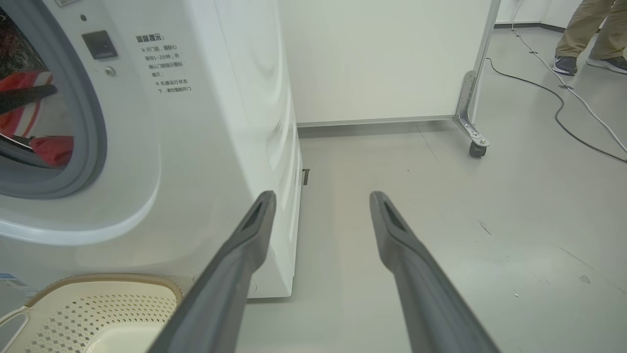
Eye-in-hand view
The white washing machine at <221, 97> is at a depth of 206 millimetres.
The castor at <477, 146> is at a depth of 711 millimetres.
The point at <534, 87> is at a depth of 1113 millimetres.
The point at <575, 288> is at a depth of 417 millimetres.
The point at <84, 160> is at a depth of 255 millimetres.
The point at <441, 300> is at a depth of 63 millimetres.
